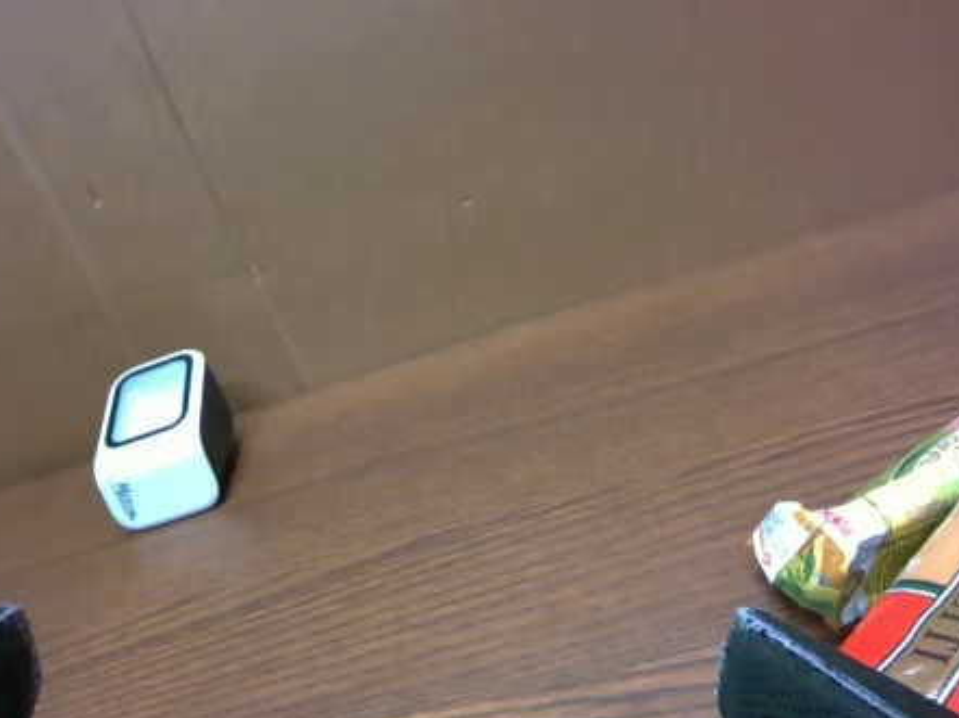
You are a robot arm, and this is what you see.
Relative to my fingertips, how far to the side is the packet near (832, 552)? A rough figure will do.
I need to move sideways to line up with the packet near (832, 552), and the move is 162 millimetres right.
Estimate how much forward motion is left before the fingertips come level with the packet near (832, 552). A rough figure will do.
The remaining forward travel before the fingers are even with the packet near (832, 552) is 132 millimetres.
